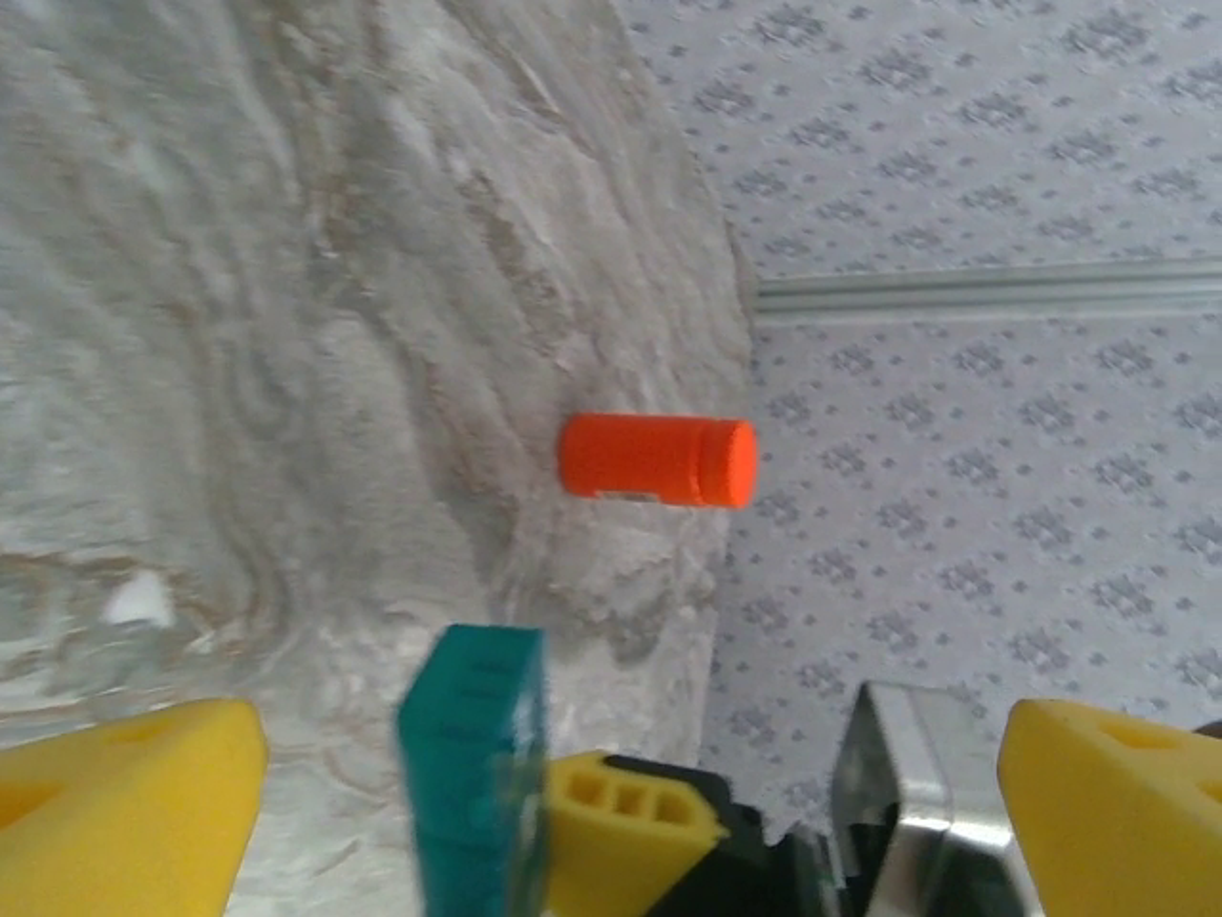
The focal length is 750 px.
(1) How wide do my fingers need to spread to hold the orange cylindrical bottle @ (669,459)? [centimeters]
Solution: Looks like 4.7 centimeters.
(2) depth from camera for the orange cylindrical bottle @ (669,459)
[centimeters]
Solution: Estimated at 42.2 centimeters.
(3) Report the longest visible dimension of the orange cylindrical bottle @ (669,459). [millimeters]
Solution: About 117 millimeters, I think.
